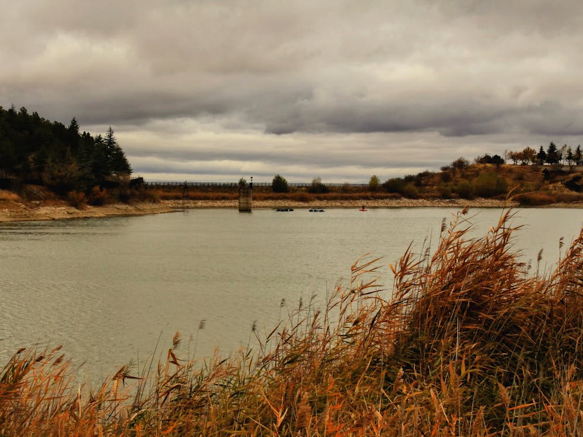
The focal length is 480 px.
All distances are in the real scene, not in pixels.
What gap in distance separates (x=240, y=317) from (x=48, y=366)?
25.1 feet

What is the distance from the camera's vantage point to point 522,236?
48819 millimetres

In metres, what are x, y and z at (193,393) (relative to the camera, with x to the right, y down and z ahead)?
(-1.38, 2.46, 6.75)

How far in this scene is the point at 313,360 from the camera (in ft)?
21.8

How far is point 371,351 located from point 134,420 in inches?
136

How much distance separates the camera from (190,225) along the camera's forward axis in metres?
77.2

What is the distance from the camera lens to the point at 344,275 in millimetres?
26767

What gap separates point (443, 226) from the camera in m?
8.90

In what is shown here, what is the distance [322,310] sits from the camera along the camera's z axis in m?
15.7

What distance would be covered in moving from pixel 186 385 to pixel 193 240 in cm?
4561

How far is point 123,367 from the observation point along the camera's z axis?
6022 millimetres

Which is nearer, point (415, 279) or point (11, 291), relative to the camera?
point (415, 279)

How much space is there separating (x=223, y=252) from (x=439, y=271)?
34.8 metres

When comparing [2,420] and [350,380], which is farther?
[350,380]

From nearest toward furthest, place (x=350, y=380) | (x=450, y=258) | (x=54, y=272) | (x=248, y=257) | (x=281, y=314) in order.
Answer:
(x=350, y=380), (x=450, y=258), (x=281, y=314), (x=54, y=272), (x=248, y=257)

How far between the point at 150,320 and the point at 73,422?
1283 centimetres

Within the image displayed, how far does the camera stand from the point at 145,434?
5686 mm

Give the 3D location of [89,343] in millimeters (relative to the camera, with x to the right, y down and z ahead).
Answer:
(-6343, 3930, 15089)

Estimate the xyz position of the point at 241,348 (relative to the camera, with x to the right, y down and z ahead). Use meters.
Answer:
(-0.90, 2.35, 8.62)

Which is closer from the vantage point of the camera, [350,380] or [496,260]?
[350,380]

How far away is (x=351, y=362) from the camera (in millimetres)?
7397

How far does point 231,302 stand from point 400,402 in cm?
1578

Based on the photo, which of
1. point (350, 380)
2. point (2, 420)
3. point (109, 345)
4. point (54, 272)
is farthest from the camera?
point (54, 272)
